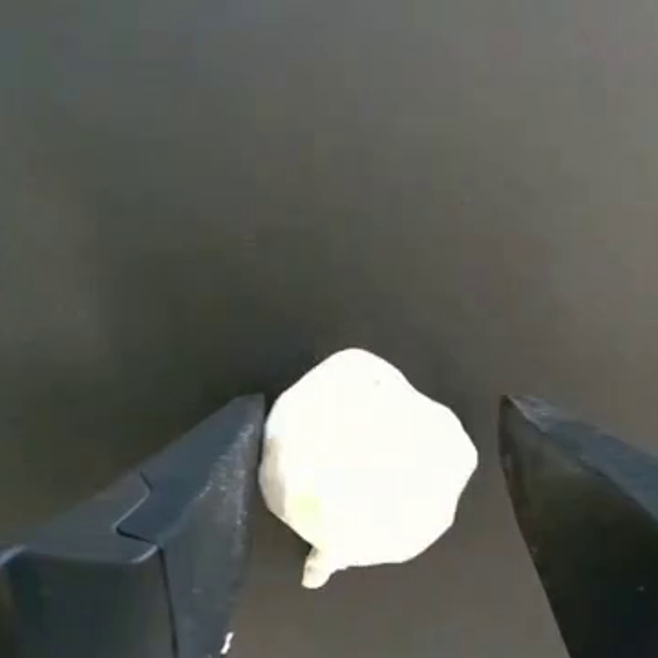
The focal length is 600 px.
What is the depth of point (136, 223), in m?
0.11
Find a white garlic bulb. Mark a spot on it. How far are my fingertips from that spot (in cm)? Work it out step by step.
Where the fingertips would meet: pixel (400, 428), depth ≈ 10.9 cm
White garlic bulb: pixel (368, 456), depth ≈ 9.6 cm
Ahead = object depth - fingertip depth = 9.6 - 10.9 = -1.3 cm
Right of the fingertips ≈ -0.6 cm
Down from the fingertips ≈ 0.2 cm
Total distance = sqrt(ahead^2 + right^2 + down^2) = sqrt((-1.3)^2 + (-0.6)^2 + 0.2^2) = 1.4 cm
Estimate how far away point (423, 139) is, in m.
0.11
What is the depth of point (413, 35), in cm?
11.3
